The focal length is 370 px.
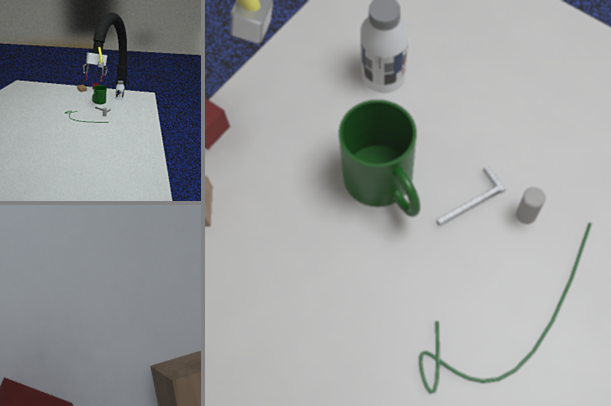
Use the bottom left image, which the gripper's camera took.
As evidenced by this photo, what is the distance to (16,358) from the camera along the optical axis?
6.45 inches

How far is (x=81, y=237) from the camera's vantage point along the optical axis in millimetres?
166

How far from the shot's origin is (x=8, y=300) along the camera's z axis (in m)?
0.160

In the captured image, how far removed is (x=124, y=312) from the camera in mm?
175

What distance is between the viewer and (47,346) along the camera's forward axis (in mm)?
167

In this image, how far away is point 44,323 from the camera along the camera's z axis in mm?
165
